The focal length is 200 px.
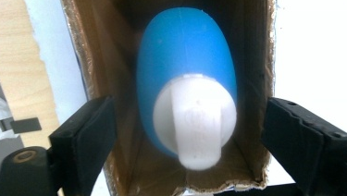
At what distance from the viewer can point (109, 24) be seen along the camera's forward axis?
14.9 cm

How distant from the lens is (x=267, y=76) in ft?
0.343

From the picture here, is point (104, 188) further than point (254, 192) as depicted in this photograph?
No

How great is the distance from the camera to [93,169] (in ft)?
0.244

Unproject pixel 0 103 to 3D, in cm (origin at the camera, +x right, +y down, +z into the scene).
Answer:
(-85.4, 2.5, 96.5)

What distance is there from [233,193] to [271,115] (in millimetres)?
433

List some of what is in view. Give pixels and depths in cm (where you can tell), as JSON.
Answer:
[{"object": "white cap", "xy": [194, 120]}, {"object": "open cardboard box", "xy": [112, 49], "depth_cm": 14.7}, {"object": "blue bottle", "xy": [186, 76]}]

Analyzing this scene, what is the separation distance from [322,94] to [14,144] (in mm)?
1314

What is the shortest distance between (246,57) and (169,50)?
6.0cm

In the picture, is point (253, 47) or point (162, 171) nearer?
point (253, 47)

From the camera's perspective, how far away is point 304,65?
265mm

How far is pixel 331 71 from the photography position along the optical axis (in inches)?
10.52

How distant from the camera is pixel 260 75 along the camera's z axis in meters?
0.110

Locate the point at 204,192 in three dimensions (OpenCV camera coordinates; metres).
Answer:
(0.019, 0.058, 0.124)

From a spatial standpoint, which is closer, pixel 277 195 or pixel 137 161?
pixel 137 161

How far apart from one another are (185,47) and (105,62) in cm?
6.2

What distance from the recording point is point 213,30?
0.104 meters

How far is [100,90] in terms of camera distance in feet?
0.331
